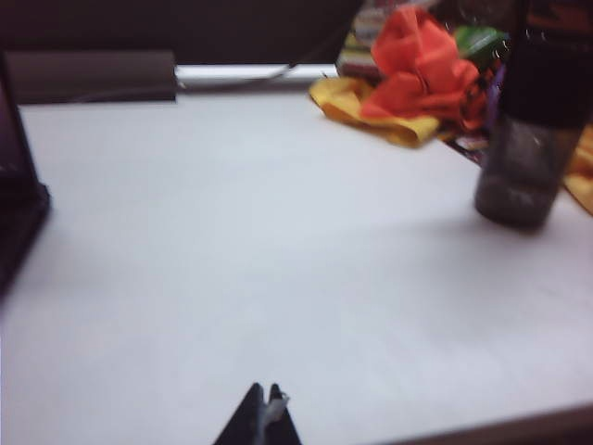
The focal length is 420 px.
The TCP must translate sideways to align with the laptop at x=23, y=197, by 23.3 cm to the left.
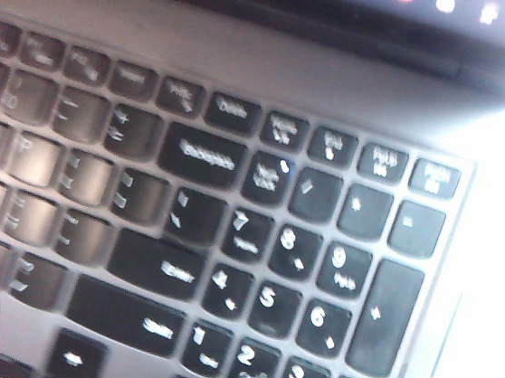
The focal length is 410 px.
The TCP must translate sideways to align with the laptop at x=233, y=183, by 0.9 cm to the left.
